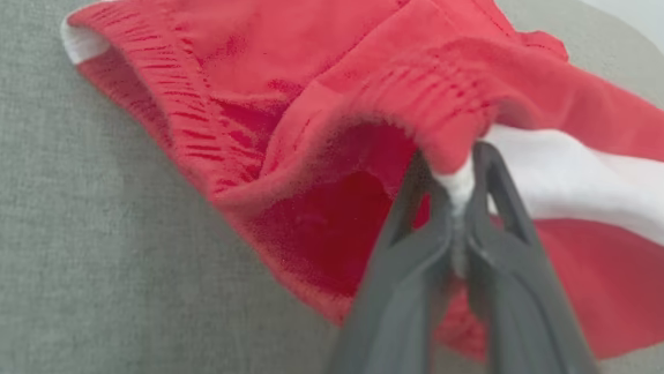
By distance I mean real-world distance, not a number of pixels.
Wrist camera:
How much is the distance from the spot at pixel (86, 103) to the spot at pixel (147, 28)?
Answer:
About 33mm.
Work out how far the spot at pixel (97, 257) is from the camera's viewpoint.
Answer:
Maybe 178mm.
I'm wondering how far the spot at pixel (142, 59) is from the spot at pixel (129, 245).
Answer:
I'd say 61mm.
What's the distance from my viewpoint to the spot at pixel (129, 245)?
Answer:
Approximately 184mm.
Straight-line distance, the spot at pixel (97, 257) to the spot at pixel (304, 60)?
Answer:
96mm
